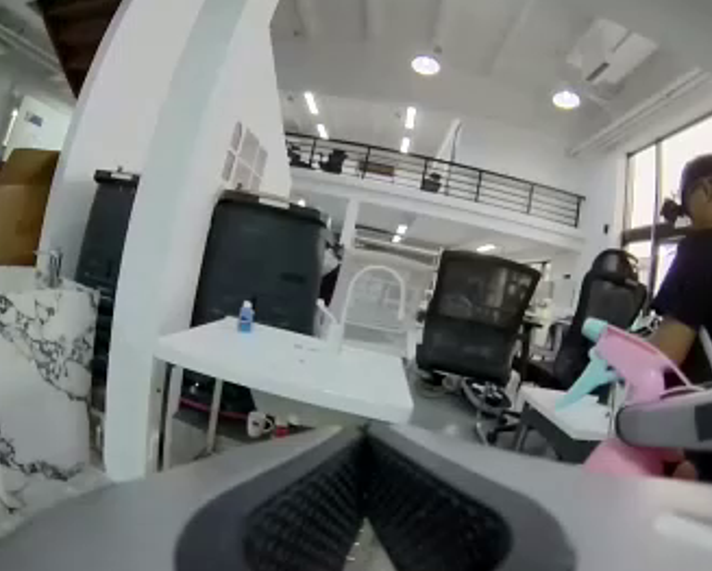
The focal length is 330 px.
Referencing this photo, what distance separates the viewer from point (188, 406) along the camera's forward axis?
1313 millimetres

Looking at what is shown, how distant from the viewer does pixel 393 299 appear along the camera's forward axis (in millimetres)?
1605

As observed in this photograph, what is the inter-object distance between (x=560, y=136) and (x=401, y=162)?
137.86 inches

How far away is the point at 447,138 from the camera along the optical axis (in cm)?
652.8

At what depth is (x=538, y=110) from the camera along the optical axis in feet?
19.16

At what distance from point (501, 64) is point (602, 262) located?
5779 mm

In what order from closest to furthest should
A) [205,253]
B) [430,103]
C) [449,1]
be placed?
[205,253]
[449,1]
[430,103]

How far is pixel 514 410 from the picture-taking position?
1.99 metres

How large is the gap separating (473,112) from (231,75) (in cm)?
621.6

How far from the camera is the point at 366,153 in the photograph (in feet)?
21.76

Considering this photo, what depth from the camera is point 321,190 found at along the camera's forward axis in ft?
21.31

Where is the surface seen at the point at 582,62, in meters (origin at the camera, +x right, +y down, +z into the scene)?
(3.932, -3.796, 4.291)

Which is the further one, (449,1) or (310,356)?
(449,1)

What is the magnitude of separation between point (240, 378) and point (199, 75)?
110.9cm

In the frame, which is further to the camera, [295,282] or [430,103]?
[430,103]

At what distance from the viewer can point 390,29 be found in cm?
522.0

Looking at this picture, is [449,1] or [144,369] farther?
[449,1]

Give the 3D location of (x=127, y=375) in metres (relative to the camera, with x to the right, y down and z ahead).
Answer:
(-0.872, 0.356, 1.090)

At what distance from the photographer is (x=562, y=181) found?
632.9 centimetres

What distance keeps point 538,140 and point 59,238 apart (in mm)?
8001

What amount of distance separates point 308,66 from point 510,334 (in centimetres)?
659.9

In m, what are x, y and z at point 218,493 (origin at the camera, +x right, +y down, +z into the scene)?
(-0.030, 0.047, 0.064)

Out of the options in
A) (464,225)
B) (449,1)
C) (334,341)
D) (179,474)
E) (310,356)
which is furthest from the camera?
(464,225)
